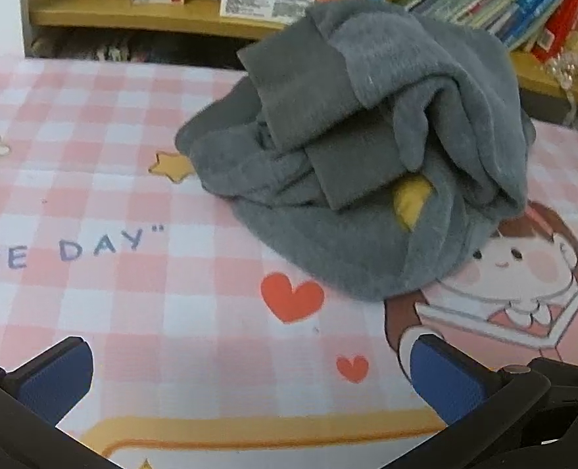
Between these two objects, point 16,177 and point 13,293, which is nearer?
point 13,293

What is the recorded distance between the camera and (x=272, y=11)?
1.421ft

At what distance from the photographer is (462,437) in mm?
72

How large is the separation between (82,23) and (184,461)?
0.399 metres

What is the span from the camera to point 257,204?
279mm

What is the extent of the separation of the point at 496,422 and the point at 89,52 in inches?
20.32

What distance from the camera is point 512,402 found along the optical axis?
0.081 meters

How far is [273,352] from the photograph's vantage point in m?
0.231

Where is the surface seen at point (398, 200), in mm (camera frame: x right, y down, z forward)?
(63, -19, 278)

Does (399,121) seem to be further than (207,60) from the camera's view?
No

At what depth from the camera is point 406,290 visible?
0.258m

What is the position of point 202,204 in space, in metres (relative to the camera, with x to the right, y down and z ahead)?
(-0.053, -0.018, 0.297)

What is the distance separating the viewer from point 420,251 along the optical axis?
25.7 centimetres

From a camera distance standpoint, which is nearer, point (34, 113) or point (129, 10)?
point (34, 113)

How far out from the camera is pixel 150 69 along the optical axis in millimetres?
412

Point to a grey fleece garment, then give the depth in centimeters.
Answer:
[374,149], 26.0 centimeters

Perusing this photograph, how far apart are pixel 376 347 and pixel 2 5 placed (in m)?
0.419

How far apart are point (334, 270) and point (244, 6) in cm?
29.1
